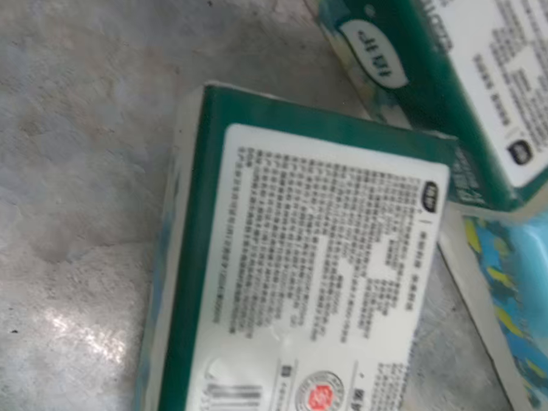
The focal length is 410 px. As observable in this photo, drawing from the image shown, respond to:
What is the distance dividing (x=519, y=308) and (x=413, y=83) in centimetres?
10.6

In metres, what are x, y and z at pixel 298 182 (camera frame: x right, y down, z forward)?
(0.006, -0.006, 0.127)

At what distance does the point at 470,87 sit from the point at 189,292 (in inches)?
4.20

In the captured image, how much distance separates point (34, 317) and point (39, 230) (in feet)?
0.112

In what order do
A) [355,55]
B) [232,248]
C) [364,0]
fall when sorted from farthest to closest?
[355,55], [364,0], [232,248]

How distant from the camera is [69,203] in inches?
6.00

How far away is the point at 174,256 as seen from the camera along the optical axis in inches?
4.90

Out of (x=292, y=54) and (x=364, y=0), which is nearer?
(x=364, y=0)

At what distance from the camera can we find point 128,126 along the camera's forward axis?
15.7cm

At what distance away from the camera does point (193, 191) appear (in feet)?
0.385

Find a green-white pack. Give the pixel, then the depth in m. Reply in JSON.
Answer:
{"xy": [301, 284], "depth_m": 0.131}

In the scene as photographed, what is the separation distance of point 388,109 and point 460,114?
32mm

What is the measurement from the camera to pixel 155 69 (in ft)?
0.517

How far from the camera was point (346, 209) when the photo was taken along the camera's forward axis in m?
0.133

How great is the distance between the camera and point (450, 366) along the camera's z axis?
0.236 meters

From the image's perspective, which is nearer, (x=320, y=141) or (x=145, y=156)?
(x=320, y=141)

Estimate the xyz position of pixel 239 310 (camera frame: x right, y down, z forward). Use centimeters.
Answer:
(-1.2, 3.0, 12.5)

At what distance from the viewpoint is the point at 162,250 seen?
146 millimetres
